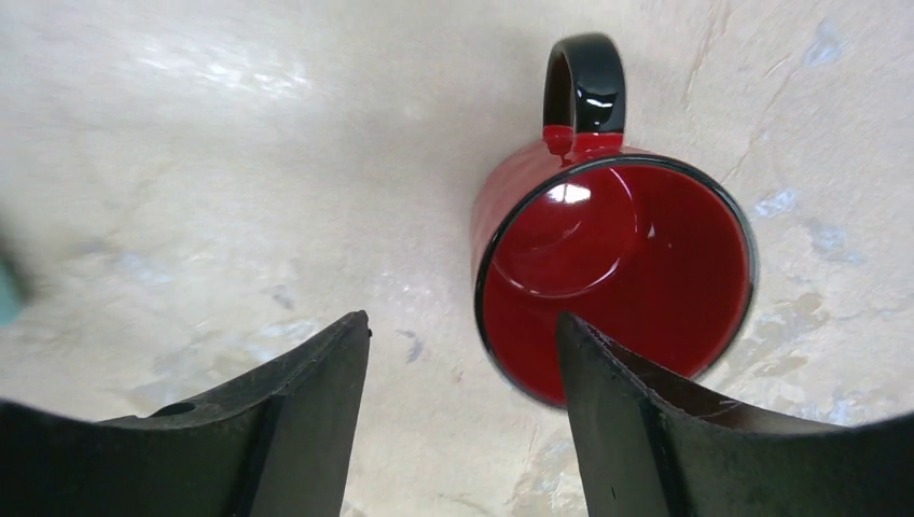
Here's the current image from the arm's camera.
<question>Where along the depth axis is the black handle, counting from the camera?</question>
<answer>Approx. 129 millimetres</answer>
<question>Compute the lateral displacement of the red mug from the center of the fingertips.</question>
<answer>Right 72 millimetres</answer>
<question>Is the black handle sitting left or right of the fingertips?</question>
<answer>Right</answer>
